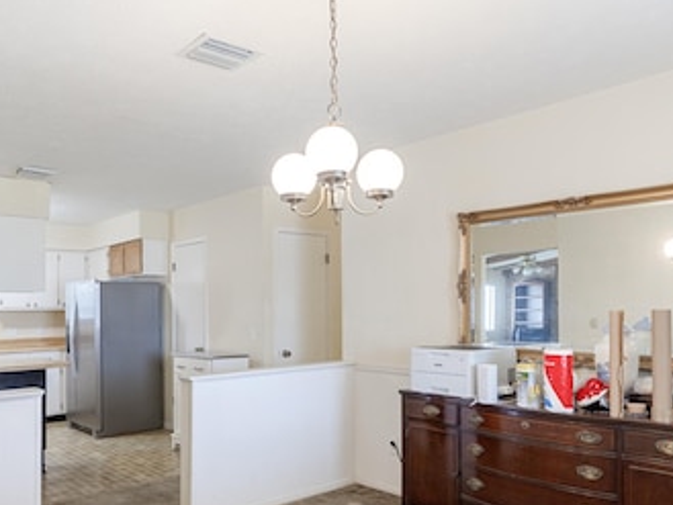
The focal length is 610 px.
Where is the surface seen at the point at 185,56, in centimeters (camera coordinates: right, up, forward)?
(-71, 90, 281)

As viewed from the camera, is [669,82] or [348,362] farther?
[348,362]

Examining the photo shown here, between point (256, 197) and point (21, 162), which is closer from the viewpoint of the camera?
point (21, 162)

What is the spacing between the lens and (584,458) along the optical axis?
2.86 m

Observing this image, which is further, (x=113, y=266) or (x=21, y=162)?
(x=113, y=266)

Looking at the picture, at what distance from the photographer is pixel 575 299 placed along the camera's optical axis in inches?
139

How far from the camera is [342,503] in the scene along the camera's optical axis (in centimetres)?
405

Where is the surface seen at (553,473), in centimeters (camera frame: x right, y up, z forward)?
(100, -105, 294)

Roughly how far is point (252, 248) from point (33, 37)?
3.26 m

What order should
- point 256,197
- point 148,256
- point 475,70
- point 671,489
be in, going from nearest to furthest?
point 671,489 < point 475,70 < point 256,197 < point 148,256

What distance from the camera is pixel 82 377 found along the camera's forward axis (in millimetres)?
6392

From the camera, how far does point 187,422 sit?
360 cm

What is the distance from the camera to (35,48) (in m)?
2.65

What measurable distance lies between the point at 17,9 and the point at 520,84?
2.41 metres

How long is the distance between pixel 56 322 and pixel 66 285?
1.59ft

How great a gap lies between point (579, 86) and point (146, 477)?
399 cm

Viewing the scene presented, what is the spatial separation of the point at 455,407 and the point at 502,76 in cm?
174

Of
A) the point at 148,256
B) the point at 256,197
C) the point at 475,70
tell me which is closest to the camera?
the point at 475,70

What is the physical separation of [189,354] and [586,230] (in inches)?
144

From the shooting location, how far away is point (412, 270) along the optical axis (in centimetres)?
434

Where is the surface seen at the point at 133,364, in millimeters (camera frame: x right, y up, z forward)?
(-2223, -1234, 6365)

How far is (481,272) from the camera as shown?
3939 mm

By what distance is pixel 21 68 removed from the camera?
285 cm
